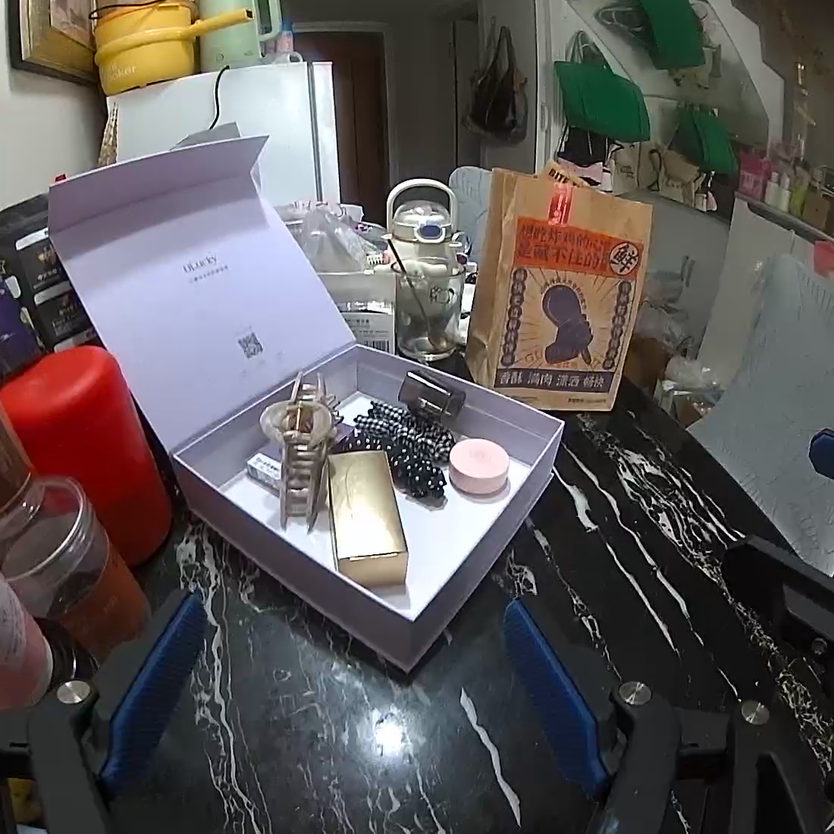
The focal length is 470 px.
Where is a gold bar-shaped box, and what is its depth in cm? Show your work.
Pixel: (366, 525)
Edges: (331, 522), (399, 515)
Apparent size = sqrt((399 - 331)**2 + (522 - 515)**2) = 68 px
True size ~ 4.5 cm
Depth = focal length * true size / apparent size = 470 * 4.5 / 68 = 31.1 cm
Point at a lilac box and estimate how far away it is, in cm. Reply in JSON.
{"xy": [189, 275], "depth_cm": 35.9}
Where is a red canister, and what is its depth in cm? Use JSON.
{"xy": [71, 409], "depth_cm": 24.0}
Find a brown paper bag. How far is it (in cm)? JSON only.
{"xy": [564, 251], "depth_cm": 34.6}
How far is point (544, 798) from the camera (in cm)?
19.3
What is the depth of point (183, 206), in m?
0.362
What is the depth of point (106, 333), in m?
0.314
